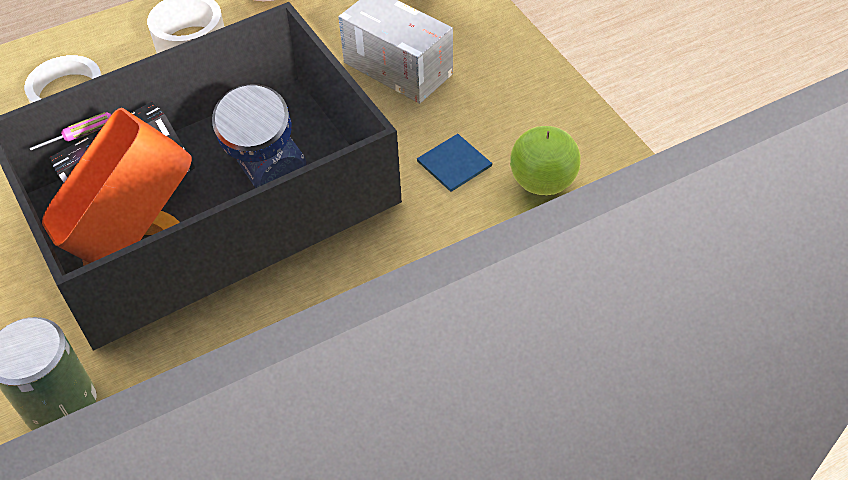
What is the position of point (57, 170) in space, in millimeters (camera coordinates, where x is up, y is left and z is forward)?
(76, 401, 1076)

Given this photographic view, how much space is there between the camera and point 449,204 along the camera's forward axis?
1152 mm

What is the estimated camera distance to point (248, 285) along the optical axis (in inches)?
42.85

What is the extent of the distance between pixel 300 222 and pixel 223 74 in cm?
25.3

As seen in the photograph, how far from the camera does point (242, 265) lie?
3.535 ft

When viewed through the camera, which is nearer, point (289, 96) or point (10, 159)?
point (10, 159)

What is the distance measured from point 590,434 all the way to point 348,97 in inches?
22.24

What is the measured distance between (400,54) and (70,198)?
42.5cm

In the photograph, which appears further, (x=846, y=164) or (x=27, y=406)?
(x=27, y=406)

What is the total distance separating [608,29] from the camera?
271.5 cm

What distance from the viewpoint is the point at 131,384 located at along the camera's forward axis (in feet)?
3.33

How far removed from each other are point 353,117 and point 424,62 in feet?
0.42

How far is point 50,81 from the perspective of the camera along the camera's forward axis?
4.261 feet

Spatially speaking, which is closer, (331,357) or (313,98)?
(331,357)

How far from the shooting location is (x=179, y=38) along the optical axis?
1273mm

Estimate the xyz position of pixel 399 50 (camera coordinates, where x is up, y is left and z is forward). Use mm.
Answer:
(233, 30, 1208)

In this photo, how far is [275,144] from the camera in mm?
1089

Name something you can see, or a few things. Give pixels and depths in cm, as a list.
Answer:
- can (252, 123): 108.8 cm
